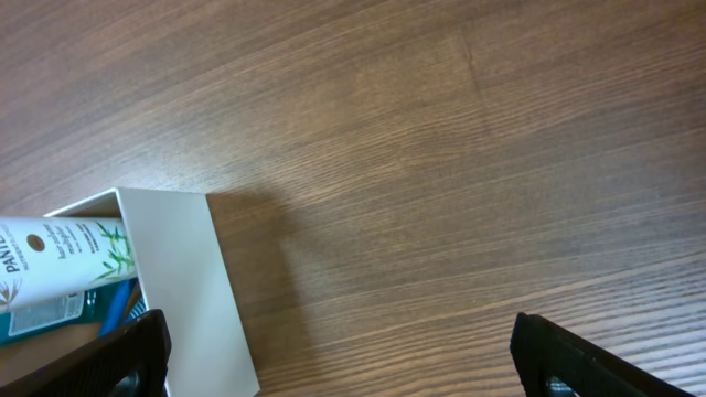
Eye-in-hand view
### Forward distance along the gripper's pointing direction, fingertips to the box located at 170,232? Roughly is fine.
Approximately 16 centimetres.

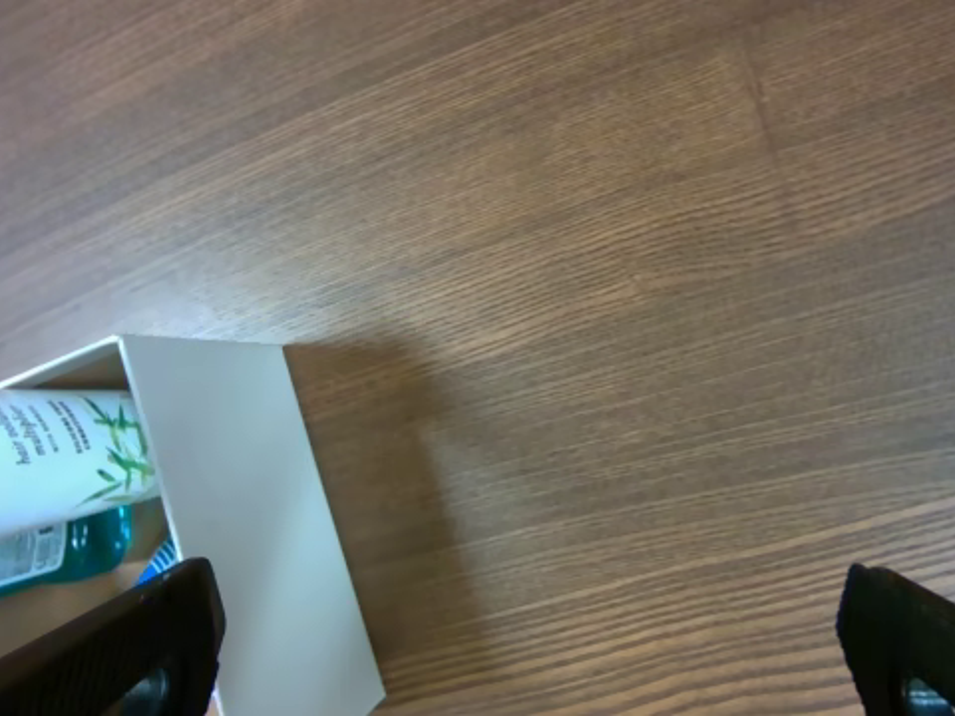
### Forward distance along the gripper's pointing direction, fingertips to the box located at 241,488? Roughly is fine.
Approximately 15 centimetres.

